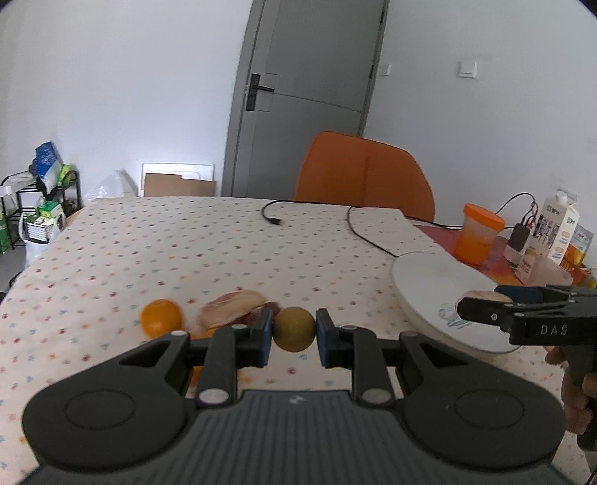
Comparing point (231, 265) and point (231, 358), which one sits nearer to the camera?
point (231, 358)

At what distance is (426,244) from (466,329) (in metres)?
0.26

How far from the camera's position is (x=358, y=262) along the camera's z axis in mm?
401

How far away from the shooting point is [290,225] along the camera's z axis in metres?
0.47

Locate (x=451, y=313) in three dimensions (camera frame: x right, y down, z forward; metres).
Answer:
(0.201, 0.083, 0.317)

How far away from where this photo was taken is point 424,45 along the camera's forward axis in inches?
42.05

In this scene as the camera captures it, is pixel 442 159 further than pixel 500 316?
Yes

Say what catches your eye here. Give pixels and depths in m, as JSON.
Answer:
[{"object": "dull-skinned yellow-green fruit", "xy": [294, 329], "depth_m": 0.133}, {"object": "table", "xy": [157, 239], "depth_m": 0.356}, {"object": "matt printed cloth", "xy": [209, 243], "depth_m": 0.371}]

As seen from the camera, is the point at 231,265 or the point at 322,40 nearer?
the point at 231,265

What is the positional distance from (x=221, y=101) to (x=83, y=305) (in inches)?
60.98

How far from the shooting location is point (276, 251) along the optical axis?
1.265 feet

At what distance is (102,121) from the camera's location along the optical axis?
1248 millimetres

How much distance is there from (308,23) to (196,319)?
5.907 feet

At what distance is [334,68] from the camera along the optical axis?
4.834 ft

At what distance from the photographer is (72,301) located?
0.706ft

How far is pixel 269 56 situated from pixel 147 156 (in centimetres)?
94.7

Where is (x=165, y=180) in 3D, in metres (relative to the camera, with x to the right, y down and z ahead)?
(-0.785, -0.414, 1.493)

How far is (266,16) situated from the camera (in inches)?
47.23
